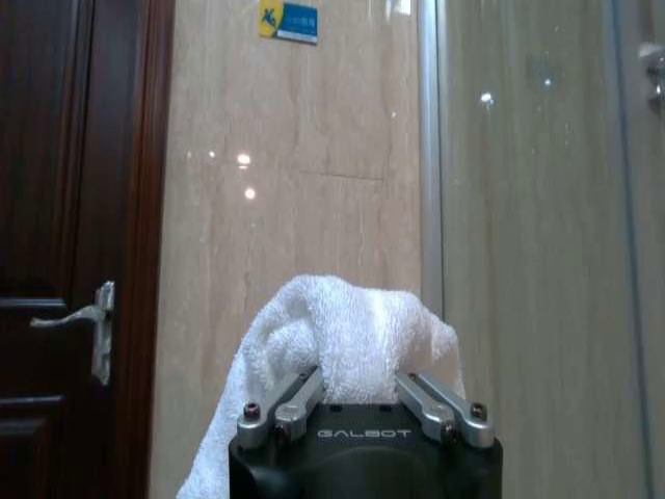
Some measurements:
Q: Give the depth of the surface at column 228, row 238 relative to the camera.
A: approx. 0.583 metres
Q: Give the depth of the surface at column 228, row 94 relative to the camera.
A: approx. 0.609 metres
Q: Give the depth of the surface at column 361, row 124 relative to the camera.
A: approx. 0.640 metres
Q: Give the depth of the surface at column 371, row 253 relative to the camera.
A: approx. 0.619 metres
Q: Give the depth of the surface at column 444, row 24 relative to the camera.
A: approx. 0.691 metres
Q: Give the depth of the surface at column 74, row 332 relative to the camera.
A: approx. 0.616 metres
